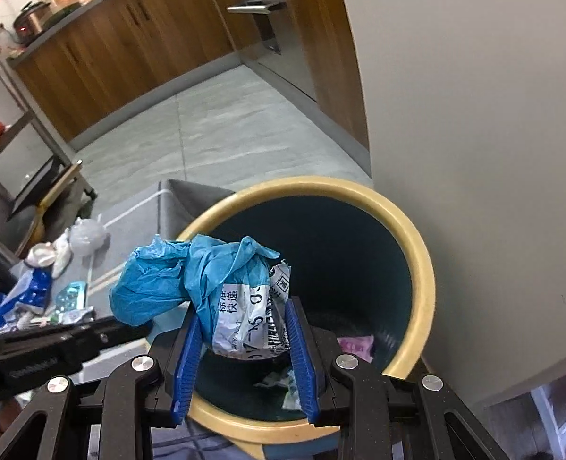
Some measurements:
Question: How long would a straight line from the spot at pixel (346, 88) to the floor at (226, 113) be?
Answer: 0.72 m

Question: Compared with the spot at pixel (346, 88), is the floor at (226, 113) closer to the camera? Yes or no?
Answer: no

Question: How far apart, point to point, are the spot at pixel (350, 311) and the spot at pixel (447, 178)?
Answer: 0.28 m

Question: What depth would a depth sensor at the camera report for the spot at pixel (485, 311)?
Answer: 0.20 m

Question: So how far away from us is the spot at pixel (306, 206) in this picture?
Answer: 0.32 m

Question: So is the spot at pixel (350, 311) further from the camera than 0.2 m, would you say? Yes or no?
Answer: yes

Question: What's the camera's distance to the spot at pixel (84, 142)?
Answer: 1.47 m

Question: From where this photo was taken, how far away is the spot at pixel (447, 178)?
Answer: 0.21 m

